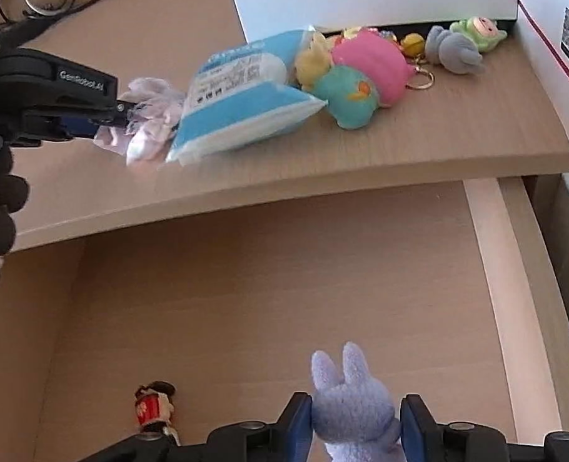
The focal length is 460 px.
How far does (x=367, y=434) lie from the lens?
0.118 meters

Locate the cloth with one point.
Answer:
(154, 117)

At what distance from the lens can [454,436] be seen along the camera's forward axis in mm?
91

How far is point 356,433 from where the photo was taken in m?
0.118

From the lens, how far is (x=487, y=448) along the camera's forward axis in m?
0.078

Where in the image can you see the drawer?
[514,311]

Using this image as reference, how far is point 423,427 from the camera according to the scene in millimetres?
98

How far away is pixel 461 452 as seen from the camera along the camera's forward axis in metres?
0.088

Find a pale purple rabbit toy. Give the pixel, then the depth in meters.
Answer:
[354,439], 0.118 meters
